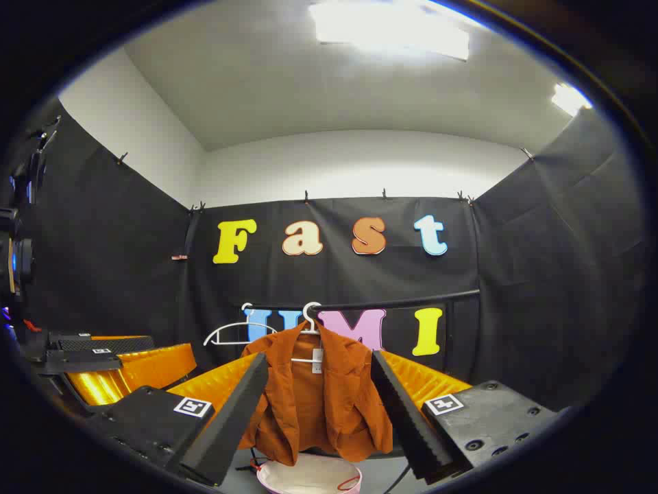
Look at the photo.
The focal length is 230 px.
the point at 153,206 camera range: 40.8 in.
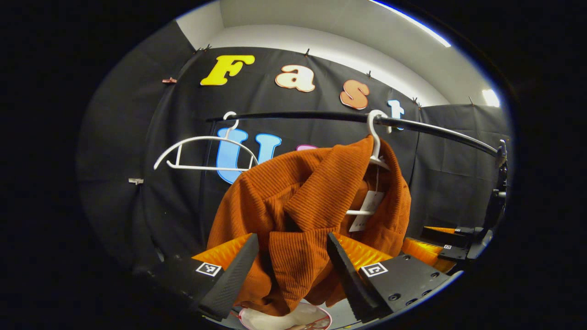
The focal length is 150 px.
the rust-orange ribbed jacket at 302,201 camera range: 6.8 in.
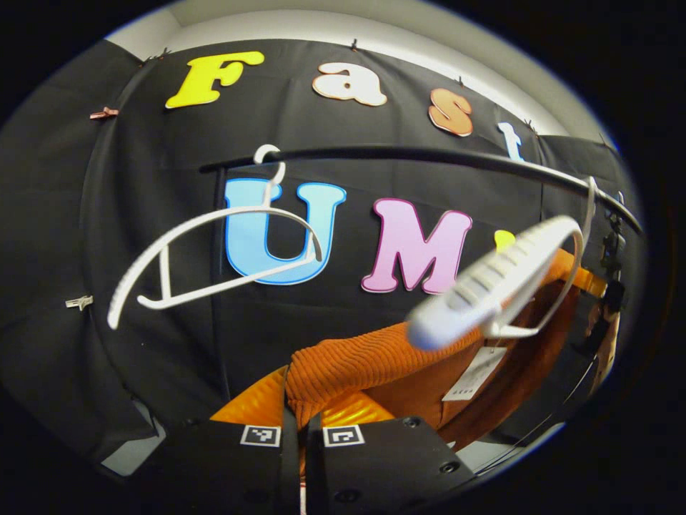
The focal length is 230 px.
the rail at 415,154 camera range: 7.6 in.
